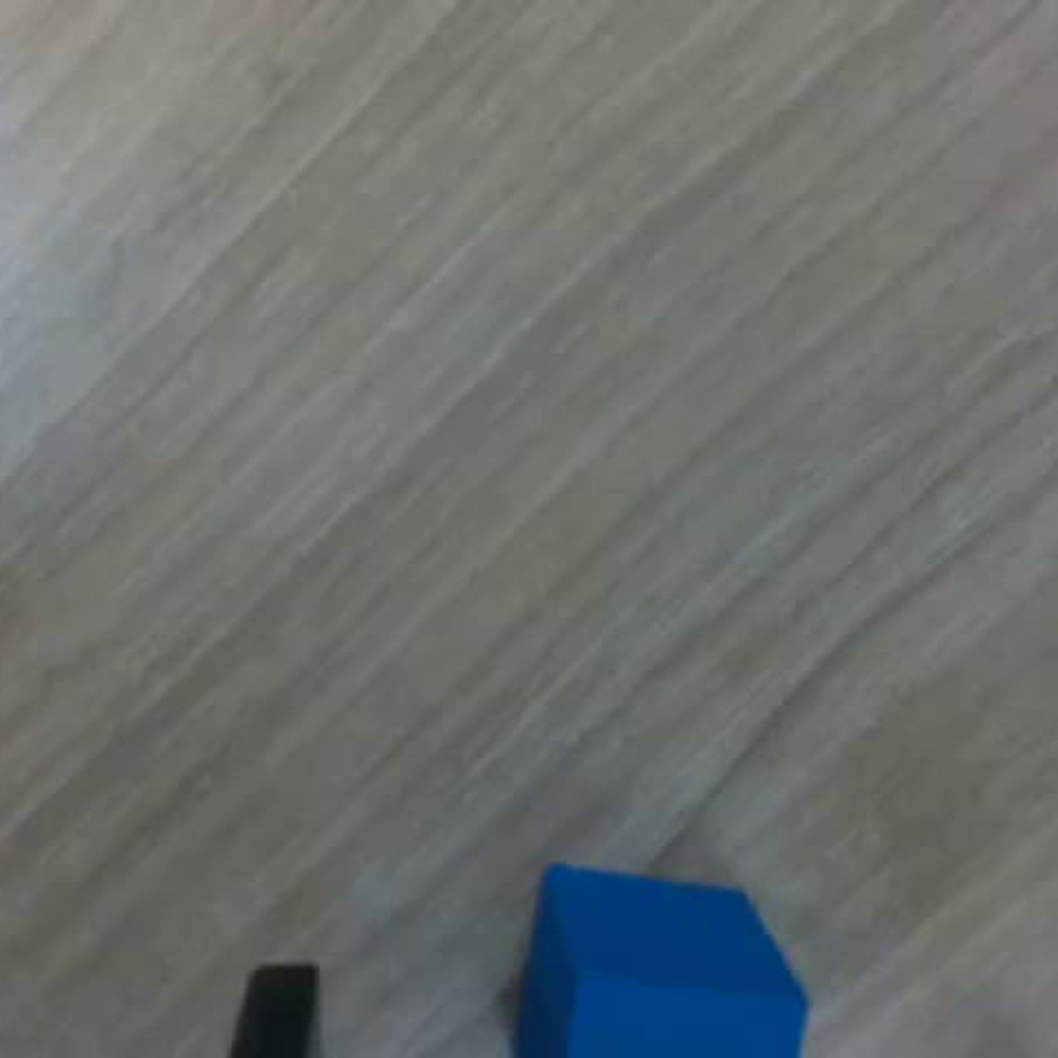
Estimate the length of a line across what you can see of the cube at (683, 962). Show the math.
Real size: about 2.9 cm
Opposite edges: (530, 962), (785, 962)
Apparent size = 785 - 530 = 255 px
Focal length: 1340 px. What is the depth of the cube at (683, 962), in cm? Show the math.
Depth = focal length * real size / apparent size = 1340 * 2.9 / 255 = 15.2 cm
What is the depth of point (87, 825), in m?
0.159
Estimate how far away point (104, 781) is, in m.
0.158
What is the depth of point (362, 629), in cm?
15.6
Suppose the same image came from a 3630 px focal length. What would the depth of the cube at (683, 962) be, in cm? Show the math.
Depth = focal length * real size / apparent size = 3630 * 2.9 / 255 = 41.3 cm
